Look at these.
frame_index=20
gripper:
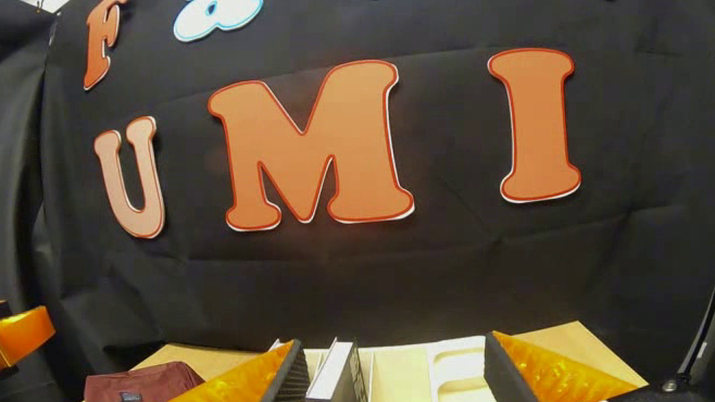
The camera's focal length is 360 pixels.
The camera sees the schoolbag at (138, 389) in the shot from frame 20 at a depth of 46 cm.
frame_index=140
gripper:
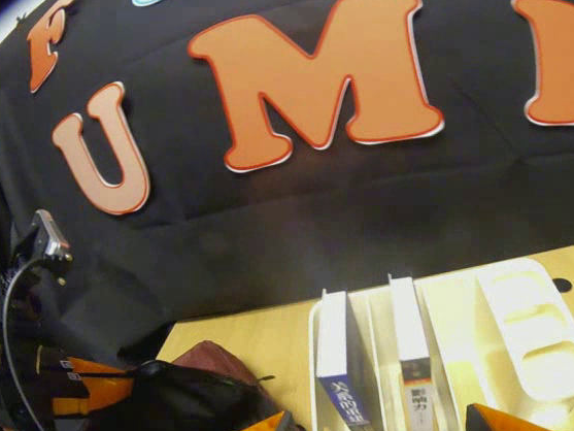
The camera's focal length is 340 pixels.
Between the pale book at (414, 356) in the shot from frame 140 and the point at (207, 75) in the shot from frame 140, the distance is 52 cm.
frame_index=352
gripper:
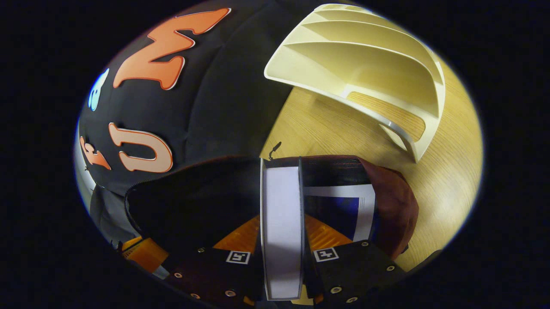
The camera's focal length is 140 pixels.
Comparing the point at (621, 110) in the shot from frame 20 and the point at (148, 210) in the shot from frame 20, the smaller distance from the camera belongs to the point at (621, 110) in the shot from frame 20.
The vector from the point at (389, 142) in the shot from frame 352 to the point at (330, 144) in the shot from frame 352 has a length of 13 cm.
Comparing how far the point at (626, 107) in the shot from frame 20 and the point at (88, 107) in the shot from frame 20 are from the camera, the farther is the point at (88, 107) in the shot from frame 20.
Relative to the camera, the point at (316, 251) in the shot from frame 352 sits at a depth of 6 cm.
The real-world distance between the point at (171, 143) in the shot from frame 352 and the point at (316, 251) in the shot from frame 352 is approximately 49 cm.
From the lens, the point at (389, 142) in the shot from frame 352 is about 16 cm away.
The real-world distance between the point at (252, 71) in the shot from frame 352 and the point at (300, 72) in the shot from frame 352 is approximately 21 cm.
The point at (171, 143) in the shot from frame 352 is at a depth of 36 cm.
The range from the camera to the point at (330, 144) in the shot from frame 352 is 27 cm.
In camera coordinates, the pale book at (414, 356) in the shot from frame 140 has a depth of 27 cm.
